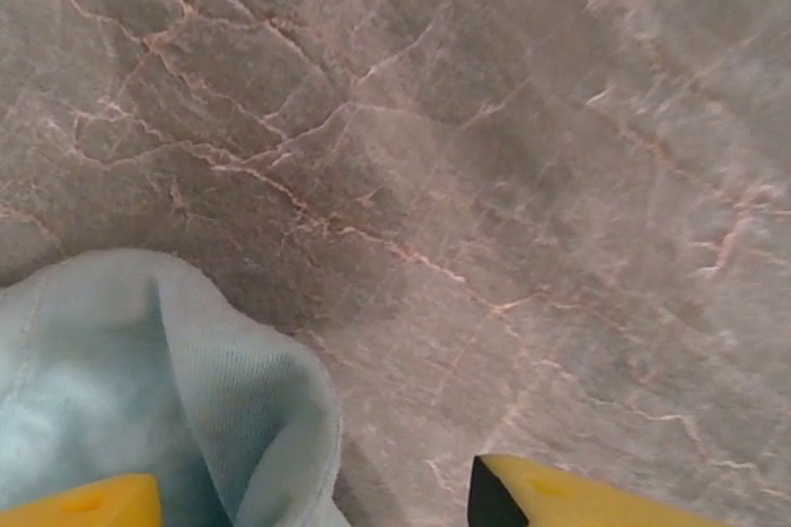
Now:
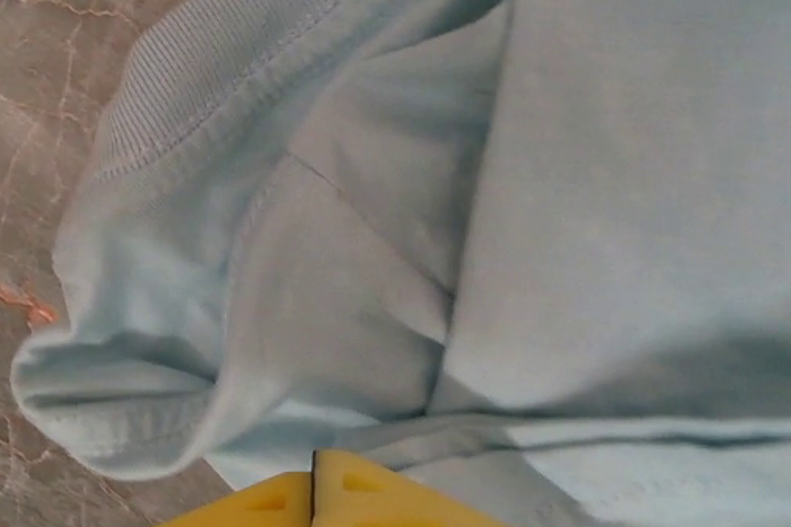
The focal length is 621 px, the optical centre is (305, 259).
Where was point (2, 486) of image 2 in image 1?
out of view
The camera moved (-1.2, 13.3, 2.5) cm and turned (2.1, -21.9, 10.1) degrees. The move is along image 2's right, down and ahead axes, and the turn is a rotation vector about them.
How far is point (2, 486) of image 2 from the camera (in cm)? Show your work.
Same point in image 1: out of view, so can't triangulate
Depth ≈ 16.9 cm
